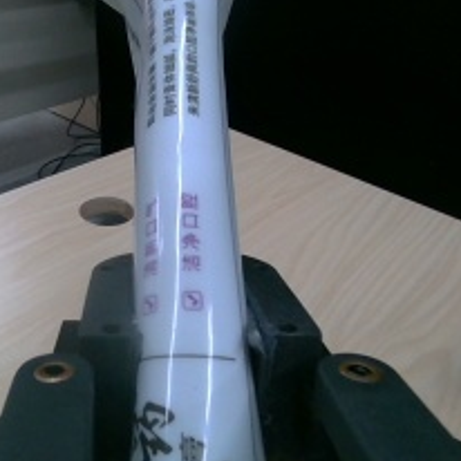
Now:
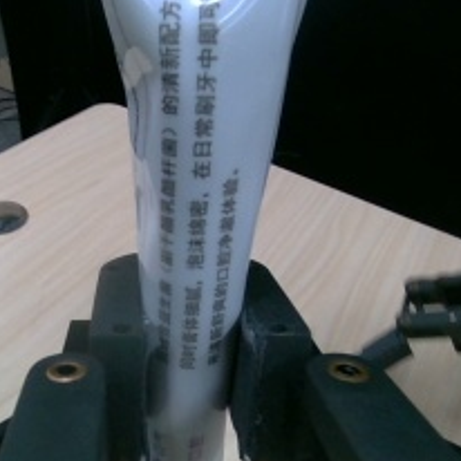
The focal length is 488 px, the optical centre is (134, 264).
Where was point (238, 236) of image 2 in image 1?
moved
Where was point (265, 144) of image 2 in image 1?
moved
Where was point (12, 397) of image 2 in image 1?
hidden
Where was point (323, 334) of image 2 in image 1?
out of view
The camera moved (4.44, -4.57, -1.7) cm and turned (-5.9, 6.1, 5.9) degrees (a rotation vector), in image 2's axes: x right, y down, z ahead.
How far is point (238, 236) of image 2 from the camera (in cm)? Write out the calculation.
In image 1: it moved, so can't triangulate
Depth ≈ 7.3 cm
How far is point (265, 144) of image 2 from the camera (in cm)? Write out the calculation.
In image 1: it moved, so can't triangulate
Depth ≈ 6.8 cm
